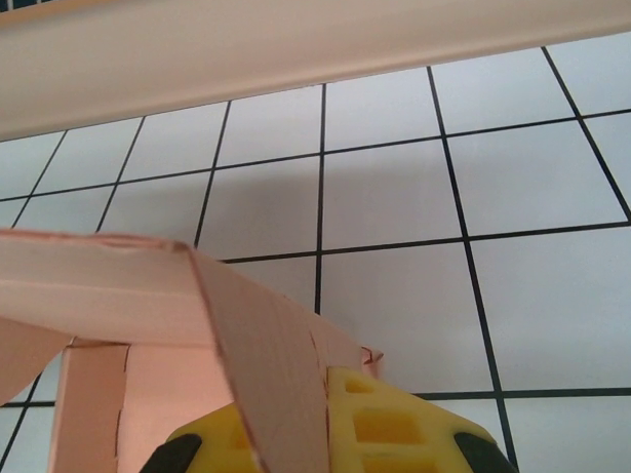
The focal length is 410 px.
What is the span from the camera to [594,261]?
241 millimetres

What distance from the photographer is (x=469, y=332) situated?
233mm

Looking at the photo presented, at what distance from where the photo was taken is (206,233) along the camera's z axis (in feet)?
1.059

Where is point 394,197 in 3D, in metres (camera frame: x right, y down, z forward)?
(0.059, -0.029, 0.302)

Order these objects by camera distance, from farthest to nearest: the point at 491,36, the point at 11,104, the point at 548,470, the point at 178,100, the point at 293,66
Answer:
the point at 11,104 > the point at 178,100 > the point at 293,66 > the point at 491,36 > the point at 548,470

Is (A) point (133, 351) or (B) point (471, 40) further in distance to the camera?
(B) point (471, 40)

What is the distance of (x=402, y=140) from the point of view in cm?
33.4

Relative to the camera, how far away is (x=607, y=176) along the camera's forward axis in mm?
272

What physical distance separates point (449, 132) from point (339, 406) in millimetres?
299

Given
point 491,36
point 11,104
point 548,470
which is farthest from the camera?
point 11,104

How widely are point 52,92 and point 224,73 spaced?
0.209 m

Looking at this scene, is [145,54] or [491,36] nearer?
[491,36]

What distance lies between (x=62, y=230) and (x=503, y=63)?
42.4cm

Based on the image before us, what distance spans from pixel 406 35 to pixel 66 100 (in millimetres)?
390

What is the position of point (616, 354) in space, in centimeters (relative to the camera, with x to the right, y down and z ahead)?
(15.8, 6.2, 21.0)

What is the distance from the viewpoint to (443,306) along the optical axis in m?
0.246

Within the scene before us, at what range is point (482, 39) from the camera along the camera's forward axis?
0.383 m

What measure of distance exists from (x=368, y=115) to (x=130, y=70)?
10.60 inches

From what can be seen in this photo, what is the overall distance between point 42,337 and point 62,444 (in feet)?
0.222

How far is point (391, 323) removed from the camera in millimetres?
247

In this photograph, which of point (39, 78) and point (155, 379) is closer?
point (155, 379)

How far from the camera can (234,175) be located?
1.161ft

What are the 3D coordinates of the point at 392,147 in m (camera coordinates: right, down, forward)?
(0.063, -0.073, 0.332)
